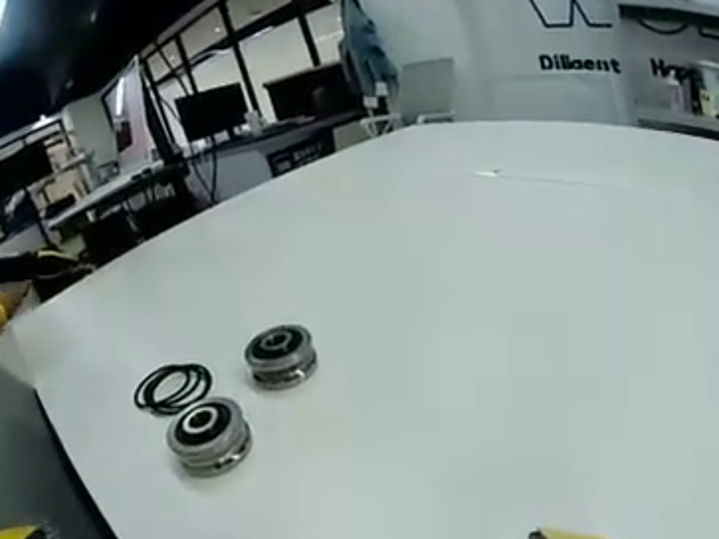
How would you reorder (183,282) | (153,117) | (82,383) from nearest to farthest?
(82,383)
(183,282)
(153,117)

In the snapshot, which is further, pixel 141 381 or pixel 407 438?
pixel 141 381

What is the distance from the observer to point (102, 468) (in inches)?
7.34

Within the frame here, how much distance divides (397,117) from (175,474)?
2.653 meters

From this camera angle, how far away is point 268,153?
2281 mm

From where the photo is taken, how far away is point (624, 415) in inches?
6.37

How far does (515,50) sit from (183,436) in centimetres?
272.1

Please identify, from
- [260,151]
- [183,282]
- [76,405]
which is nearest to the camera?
[76,405]

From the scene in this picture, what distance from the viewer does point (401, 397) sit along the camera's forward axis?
0.677ft

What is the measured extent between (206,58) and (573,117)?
14.873 feet

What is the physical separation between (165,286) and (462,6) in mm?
2508

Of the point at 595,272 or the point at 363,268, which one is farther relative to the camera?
the point at 363,268

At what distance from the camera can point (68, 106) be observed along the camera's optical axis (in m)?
4.489

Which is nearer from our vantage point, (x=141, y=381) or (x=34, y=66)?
(x=141, y=381)

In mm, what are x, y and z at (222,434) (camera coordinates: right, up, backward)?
(-63, -77, -179)

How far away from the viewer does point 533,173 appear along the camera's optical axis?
0.546m

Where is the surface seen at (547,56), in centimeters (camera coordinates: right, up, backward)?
(121.2, 133.8, -217.6)

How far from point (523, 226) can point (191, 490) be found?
1.151 feet

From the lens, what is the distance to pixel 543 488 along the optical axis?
0.140 m

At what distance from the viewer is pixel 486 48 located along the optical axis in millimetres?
2200

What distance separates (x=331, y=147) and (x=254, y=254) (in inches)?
88.01

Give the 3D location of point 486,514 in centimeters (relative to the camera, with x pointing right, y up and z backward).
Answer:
(5.3, -8.9, -13.6)

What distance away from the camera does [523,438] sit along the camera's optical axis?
16.6 centimetres
